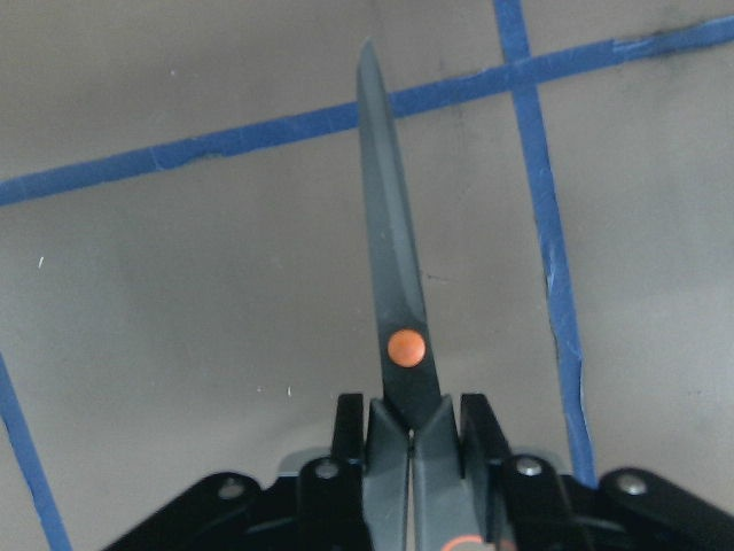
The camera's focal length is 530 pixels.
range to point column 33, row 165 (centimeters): 22
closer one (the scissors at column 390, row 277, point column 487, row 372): scissors at column 390, row 277
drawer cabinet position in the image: no drawer cabinet in this image
